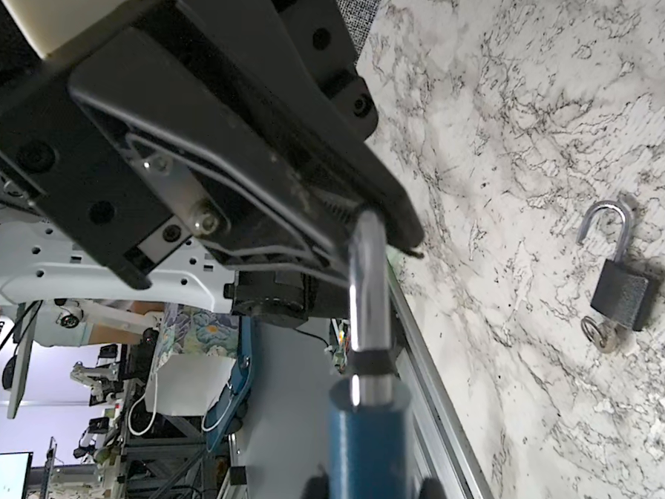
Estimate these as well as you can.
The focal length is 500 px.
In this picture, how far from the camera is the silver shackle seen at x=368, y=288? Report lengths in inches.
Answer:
Approximately 3.1 inches.
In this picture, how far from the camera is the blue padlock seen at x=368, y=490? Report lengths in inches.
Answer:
Approximately 2.8 inches.
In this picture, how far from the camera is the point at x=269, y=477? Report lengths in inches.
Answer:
Approximately 29.9 inches.
